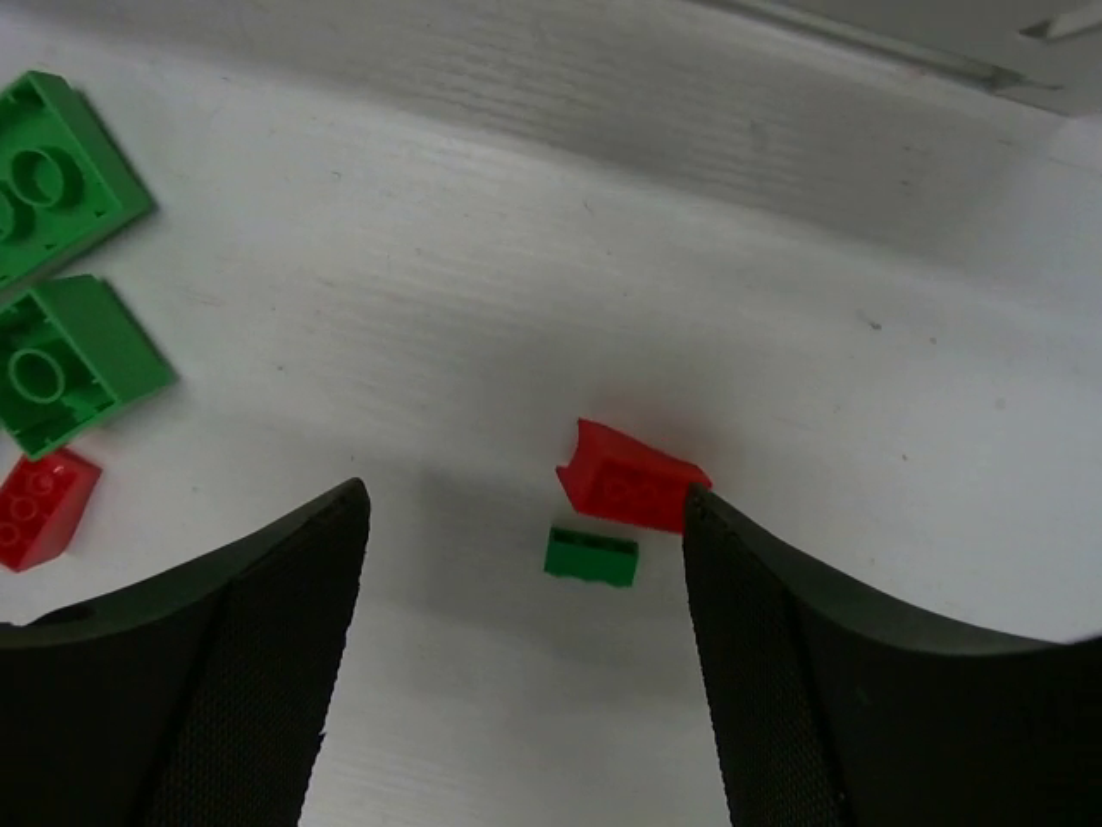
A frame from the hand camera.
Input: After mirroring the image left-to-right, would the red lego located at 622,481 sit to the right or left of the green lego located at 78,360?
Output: left
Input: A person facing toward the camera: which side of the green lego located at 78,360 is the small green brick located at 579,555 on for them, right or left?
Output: left
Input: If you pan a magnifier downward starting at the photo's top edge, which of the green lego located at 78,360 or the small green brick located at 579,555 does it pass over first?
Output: the green lego
